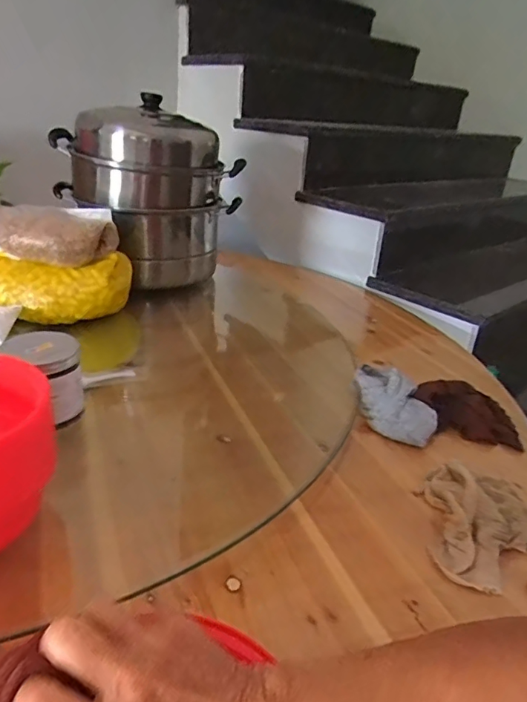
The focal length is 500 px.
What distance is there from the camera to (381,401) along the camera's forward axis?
673 millimetres

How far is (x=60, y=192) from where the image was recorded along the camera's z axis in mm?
1009

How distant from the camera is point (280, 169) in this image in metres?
1.277

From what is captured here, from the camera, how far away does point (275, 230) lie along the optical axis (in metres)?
1.411

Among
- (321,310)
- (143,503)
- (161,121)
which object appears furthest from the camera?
(321,310)

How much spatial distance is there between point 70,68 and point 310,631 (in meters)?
1.733

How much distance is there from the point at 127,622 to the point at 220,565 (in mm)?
194

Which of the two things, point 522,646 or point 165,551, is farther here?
point 165,551

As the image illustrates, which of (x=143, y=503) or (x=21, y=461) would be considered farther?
(x=143, y=503)

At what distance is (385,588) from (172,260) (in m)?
0.743

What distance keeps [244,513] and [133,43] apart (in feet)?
4.950

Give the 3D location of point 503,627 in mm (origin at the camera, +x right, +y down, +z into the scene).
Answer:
(139, 161, 291)

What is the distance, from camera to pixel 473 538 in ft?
1.605

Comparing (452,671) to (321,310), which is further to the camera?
(321,310)

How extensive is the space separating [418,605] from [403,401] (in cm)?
27.8

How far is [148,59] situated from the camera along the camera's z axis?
1.510 meters

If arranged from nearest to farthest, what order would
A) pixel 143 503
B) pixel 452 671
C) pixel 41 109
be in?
pixel 452 671, pixel 143 503, pixel 41 109

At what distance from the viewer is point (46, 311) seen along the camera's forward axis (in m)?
0.784

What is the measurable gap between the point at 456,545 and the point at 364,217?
0.835 m

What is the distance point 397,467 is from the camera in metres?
0.597

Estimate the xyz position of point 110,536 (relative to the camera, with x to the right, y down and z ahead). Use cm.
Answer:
(-14.4, 17.5, 47.3)

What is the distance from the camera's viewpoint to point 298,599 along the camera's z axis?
42.9cm

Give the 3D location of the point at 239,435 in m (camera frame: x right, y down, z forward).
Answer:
(-0.030, 0.106, 0.627)
